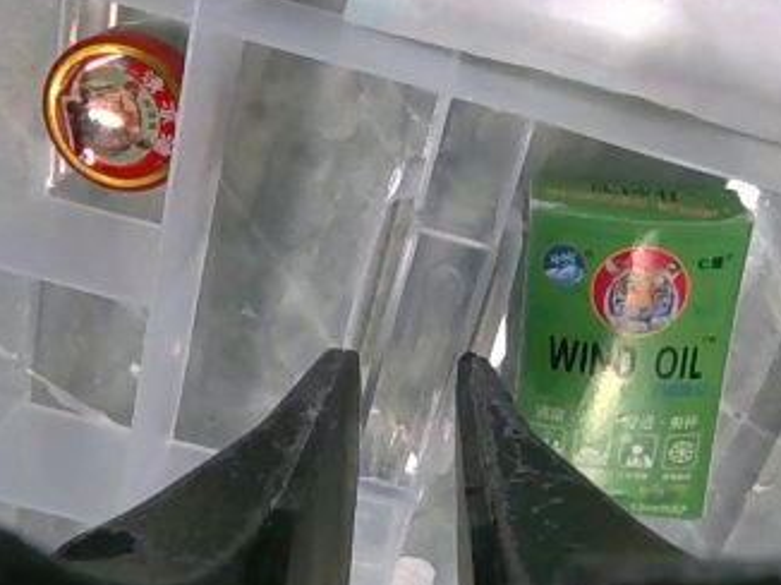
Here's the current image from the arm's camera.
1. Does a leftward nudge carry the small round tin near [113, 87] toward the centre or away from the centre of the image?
away from the centre
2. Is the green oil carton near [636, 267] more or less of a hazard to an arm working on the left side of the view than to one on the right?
less
